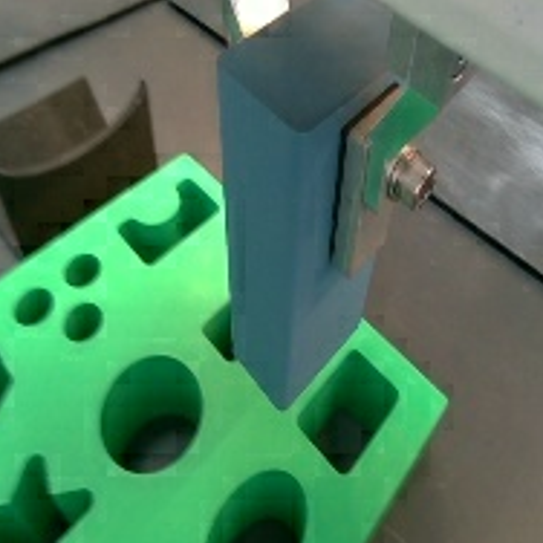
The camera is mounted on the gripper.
the depth at the surface at (189, 454)?
(A) 111 mm
(B) 223 mm
(B)
I need to know: is the surface at (168, 102) over 200 mm from the camera?
(A) Yes
(B) No
(A)
how far away is the surface at (67, 327) from the surface at (478, 255)
(A) 106 mm
(B) 314 mm
(C) 182 mm
(B)
I'd like the distance from the camera to the surface at (538, 171).
(A) 367 mm
(B) 185 mm
(A)
Give the depth of the surface at (67, 327) relative to the camera.
(A) 264 mm
(B) 125 mm
(C) 559 mm
(A)
Estimate the camera's range to the surface at (466, 342).
(A) 328 mm
(B) 178 mm
(A)
